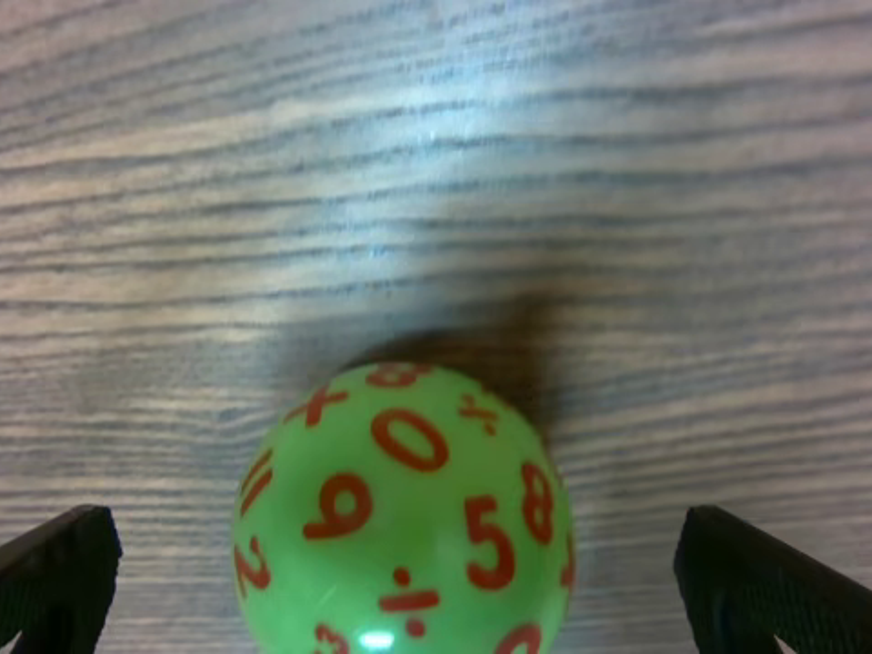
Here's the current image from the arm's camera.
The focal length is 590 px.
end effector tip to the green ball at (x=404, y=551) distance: 0.010 m
